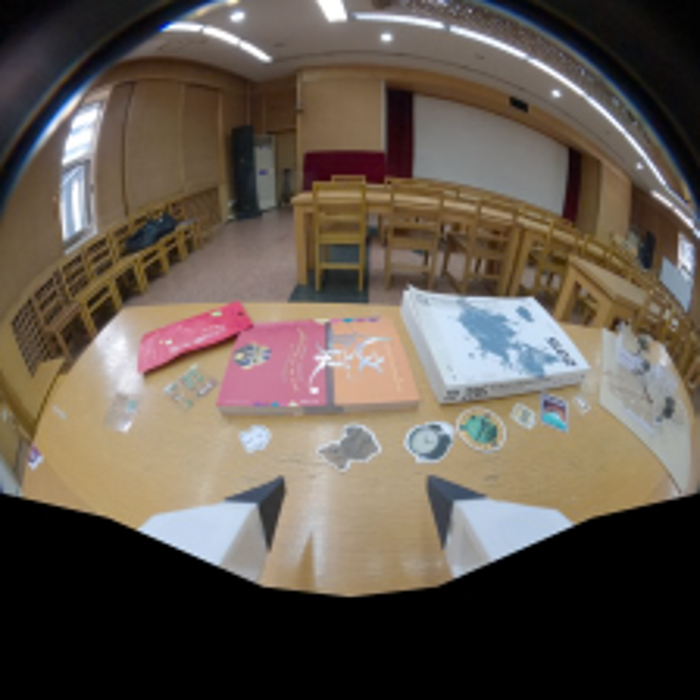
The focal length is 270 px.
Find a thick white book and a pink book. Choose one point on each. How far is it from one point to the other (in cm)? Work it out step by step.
Thick white book: at (470, 348), depth ≈ 33.4 cm
Pink book: at (339, 367), depth ≈ 32.7 cm
Difference in the image plane ≈ 17.2 cm
Depth difference = 33.4 - 32.7 = 0.7 cm
Distance = sqrt(difference in the image plane^2 + depth difference^2) = sqrt(17.2^2 + 0.7^2) = 17.2 cm
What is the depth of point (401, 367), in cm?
32.7
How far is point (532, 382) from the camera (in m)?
0.30
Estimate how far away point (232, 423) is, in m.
0.28
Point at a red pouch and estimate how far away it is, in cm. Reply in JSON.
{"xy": [160, 345], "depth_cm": 36.3}
